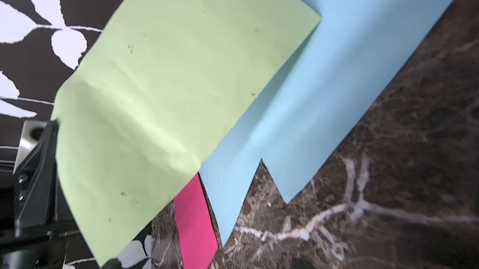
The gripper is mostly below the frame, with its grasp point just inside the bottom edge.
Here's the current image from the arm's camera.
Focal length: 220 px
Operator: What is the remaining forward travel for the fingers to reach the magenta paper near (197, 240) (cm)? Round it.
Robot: 17
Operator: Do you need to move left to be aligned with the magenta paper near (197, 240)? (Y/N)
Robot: Y
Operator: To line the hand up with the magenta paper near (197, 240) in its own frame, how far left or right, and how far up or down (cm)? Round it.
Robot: left: 2, down: 20
